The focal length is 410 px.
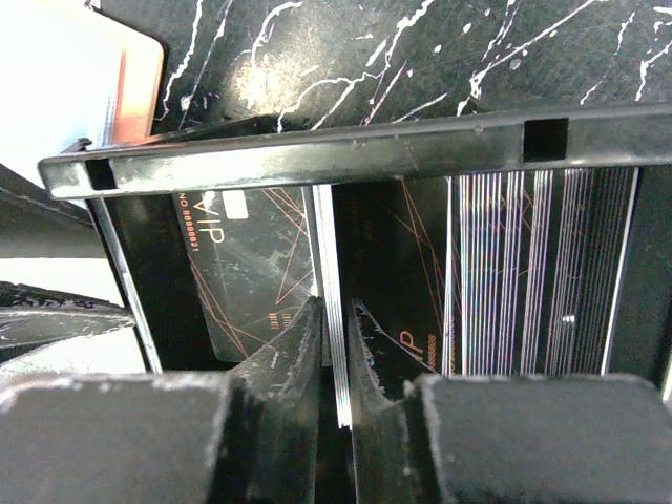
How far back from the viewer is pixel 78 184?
0.091 metres

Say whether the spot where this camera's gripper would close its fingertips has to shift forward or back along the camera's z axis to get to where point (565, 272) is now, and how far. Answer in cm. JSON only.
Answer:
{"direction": "back", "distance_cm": 2.4}

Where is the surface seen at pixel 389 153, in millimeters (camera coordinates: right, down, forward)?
(9, -19, 76)

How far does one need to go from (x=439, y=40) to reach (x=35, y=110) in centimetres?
16.9

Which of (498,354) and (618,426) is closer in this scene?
(618,426)

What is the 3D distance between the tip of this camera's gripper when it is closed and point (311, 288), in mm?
19

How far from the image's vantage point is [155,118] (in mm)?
166

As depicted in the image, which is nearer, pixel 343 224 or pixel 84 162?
pixel 84 162

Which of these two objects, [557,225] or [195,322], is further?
[195,322]

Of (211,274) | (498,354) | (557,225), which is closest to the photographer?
(557,225)

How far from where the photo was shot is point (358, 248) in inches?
5.83

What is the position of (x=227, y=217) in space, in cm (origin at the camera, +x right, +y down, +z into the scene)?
(-4.4, -1.5, 16.0)

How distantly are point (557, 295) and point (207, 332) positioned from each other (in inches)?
5.55

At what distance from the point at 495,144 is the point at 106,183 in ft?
0.271

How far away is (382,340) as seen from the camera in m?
0.102

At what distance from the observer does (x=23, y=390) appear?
0.034 meters

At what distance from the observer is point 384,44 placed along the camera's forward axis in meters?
0.138

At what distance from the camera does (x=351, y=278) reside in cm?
15.0

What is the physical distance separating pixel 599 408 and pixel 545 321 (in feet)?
0.365

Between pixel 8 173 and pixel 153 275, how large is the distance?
0.058m

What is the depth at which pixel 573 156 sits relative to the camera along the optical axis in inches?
2.74

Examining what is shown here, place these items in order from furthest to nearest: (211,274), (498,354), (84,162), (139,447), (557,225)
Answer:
(211,274)
(498,354)
(557,225)
(84,162)
(139,447)

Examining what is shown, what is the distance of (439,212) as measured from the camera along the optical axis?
0.445 feet

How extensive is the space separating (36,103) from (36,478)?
197 mm

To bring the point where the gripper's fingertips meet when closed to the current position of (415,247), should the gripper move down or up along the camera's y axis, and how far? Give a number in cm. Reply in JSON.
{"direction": "up", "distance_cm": 2.3}

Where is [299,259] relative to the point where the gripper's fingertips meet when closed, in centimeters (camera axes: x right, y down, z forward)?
(-1.4, -1.8, 1.1)

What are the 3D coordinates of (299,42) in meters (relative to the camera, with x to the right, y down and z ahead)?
(-0.014, -0.075, 0.143)
